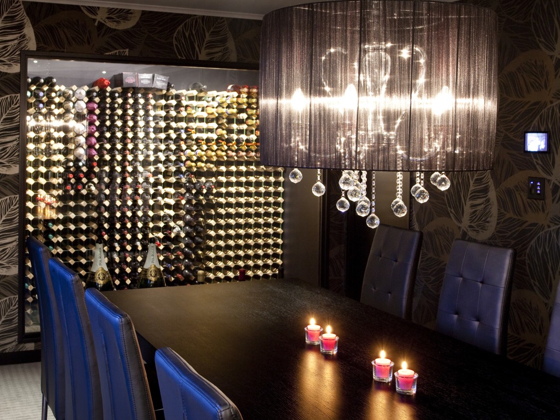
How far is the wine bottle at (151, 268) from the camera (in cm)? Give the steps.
Endpoints: (152, 242), (151, 287)
True size: about 33.6 cm
Size in the image = sqrt((152 - 151)^2 + (287 - 242)^2) = 45 px
Focal length: about 710 px
Depth = focal length * true size / size in the image = 710 * 33.6 / 45 = 530.1 cm
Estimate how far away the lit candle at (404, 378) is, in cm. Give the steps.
Endpoints: (405, 361), (405, 394)
True size: about 10.0 cm
Size in the image = 394 - 361 = 33 px
Depth = focal length * true size / size in the image = 710 * 10.0 / 33 = 215.2 cm
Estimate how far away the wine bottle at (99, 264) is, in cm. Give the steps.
Endpoints: (102, 243), (92, 287)
True size: about 32.1 cm
Size in the image = sqrt((102 - 92)^2 + (287 - 243)^2) = 45 px
Depth = focal length * true size / size in the image = 710 * 32.1 / 45 = 506.5 cm
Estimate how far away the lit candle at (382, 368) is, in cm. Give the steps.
Endpoints: (383, 349), (383, 382)
True size: about 10.5 cm
Size in the image = 382 - 349 = 33 px
Depth = focal length * true size / size in the image = 710 * 10.5 / 33 = 225.9 cm
